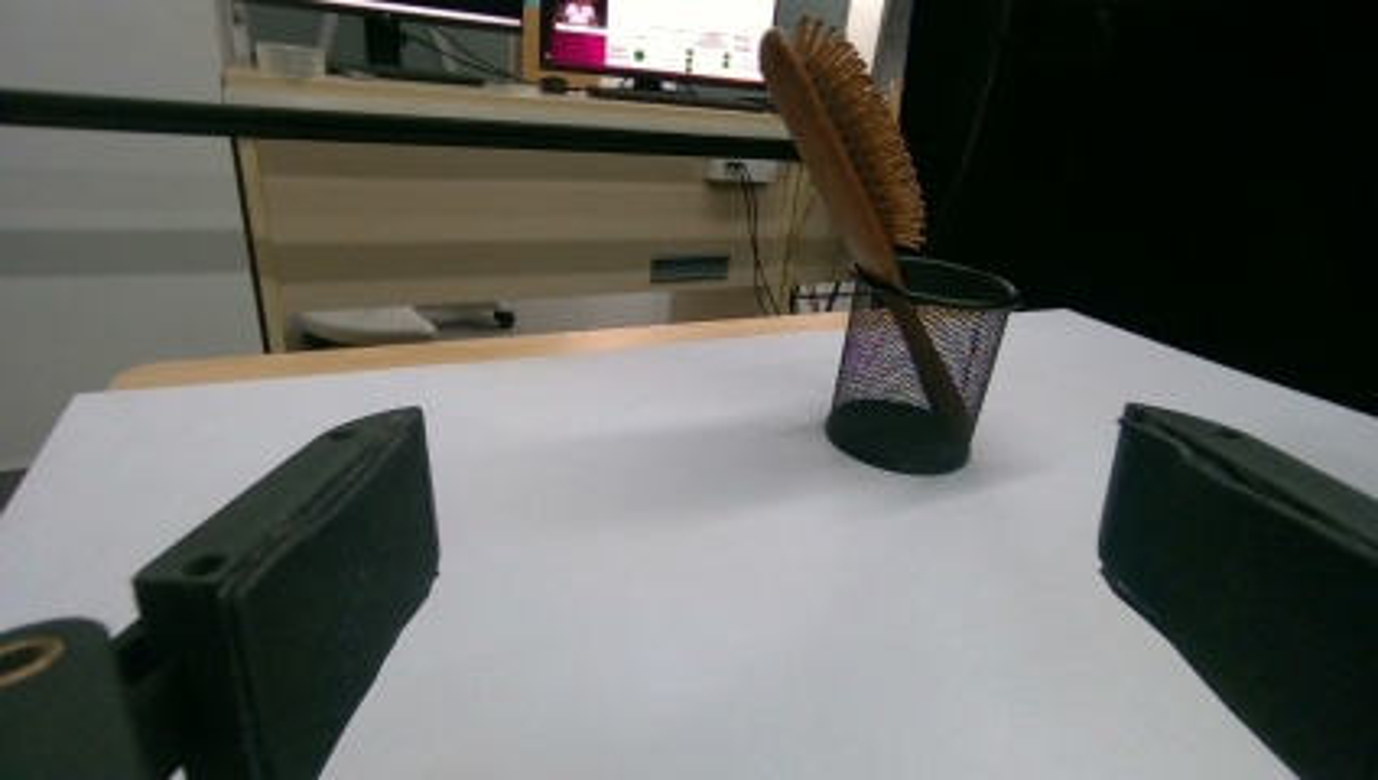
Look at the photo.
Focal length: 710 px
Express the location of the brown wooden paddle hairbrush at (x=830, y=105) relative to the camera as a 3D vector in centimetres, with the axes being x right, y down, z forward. (6.2, -12.7, 31.3)
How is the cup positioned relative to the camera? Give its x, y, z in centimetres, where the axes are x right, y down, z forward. (11.4, -2.9, 34.4)
